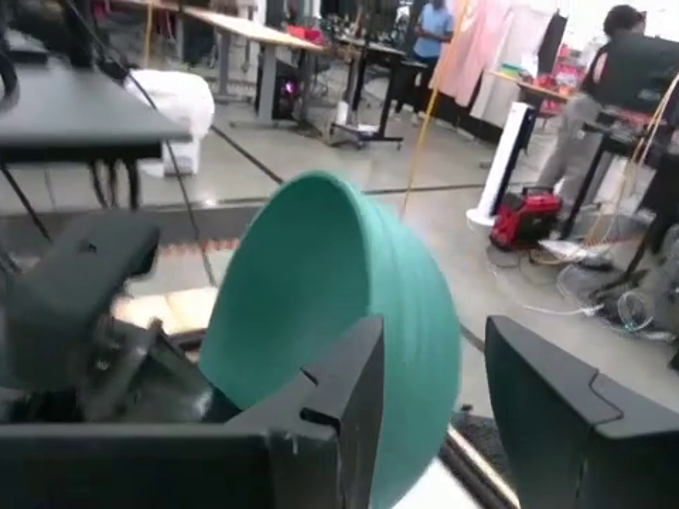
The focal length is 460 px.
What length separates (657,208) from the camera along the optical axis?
1.789 meters

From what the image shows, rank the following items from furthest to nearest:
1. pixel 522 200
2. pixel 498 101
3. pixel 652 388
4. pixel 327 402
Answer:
pixel 498 101 > pixel 522 200 > pixel 652 388 > pixel 327 402

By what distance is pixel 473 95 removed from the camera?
3.301 meters

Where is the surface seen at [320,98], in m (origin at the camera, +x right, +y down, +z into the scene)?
(-0.136, -1.205, 3.536)

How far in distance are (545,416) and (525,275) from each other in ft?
6.634

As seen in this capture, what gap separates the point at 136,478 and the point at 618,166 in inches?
96.59

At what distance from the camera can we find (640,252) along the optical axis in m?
1.799

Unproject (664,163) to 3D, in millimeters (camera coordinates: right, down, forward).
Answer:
(1266, -357, 1636)

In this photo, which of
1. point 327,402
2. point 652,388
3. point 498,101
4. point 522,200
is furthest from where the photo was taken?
point 498,101

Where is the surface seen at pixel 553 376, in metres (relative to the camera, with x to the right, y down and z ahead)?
(0.034, 0.019, 0.068)

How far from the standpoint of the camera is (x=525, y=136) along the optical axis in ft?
7.483

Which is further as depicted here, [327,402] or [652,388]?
[652,388]

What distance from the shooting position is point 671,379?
1.407m

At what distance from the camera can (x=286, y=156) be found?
2.898 m

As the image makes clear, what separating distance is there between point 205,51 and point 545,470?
3.978 metres

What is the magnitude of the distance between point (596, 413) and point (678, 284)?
6.317 feet

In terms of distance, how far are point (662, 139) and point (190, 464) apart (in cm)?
212.0

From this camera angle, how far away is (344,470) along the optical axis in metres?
0.065

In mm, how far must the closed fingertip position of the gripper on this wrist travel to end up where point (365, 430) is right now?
33

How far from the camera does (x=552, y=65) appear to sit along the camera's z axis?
276.9cm

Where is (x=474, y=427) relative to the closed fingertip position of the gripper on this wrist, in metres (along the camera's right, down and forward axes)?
(0.170, 0.227, 0.518)

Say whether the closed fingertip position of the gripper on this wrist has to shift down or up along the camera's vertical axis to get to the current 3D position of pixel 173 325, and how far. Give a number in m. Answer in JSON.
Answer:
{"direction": "down", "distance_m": 0.079}

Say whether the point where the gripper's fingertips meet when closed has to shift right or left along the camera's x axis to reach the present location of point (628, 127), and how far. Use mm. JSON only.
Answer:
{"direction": "right", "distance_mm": 1171}

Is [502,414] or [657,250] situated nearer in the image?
[502,414]

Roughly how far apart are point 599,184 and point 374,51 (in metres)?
1.872

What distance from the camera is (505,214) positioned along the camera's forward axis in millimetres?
2039

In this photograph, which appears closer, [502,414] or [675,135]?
[502,414]
